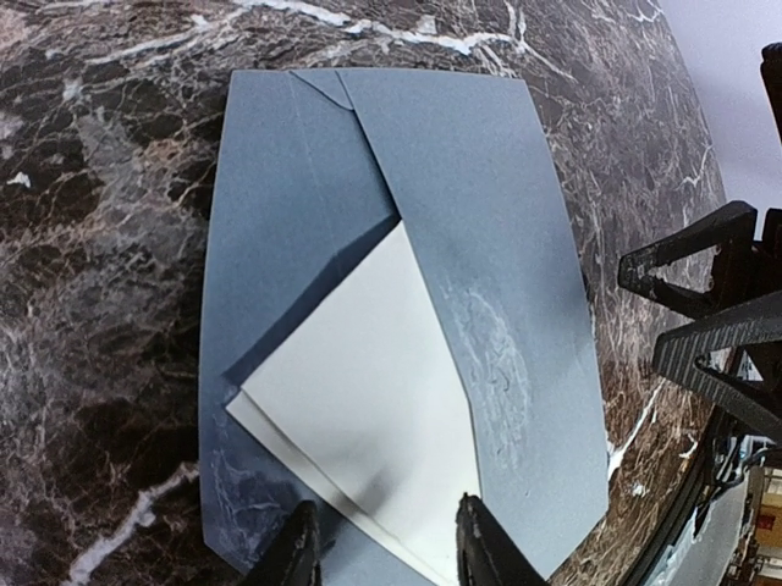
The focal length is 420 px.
Operator: The letter at pixel (x=379, y=379) stays where it is. Does the grey envelope at pixel (x=464, y=171) need to move up or down in the image to get there?
A: down
B: up
Robot: A
Operator: Quick one: is the grey envelope at pixel (x=464, y=171) right or left of the gripper in the frame?
A: left
B: right
Robot: B
